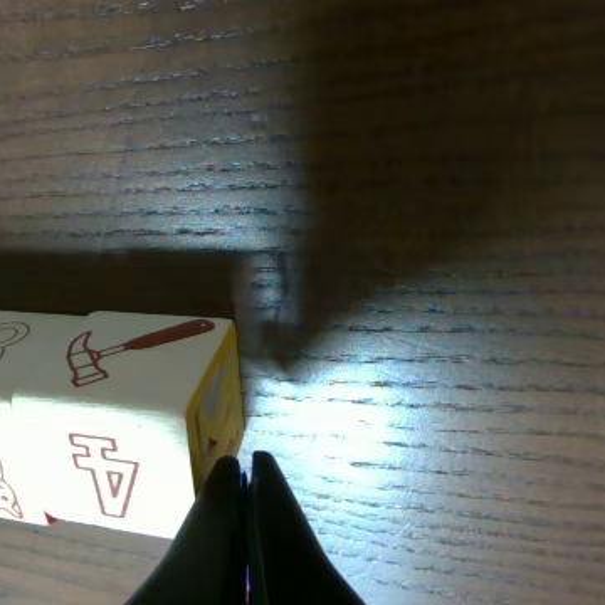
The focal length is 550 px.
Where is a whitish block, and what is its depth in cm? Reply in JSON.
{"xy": [130, 409], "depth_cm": 8.2}
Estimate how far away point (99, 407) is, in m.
0.083
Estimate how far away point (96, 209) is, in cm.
10.2
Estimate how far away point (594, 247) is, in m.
0.084
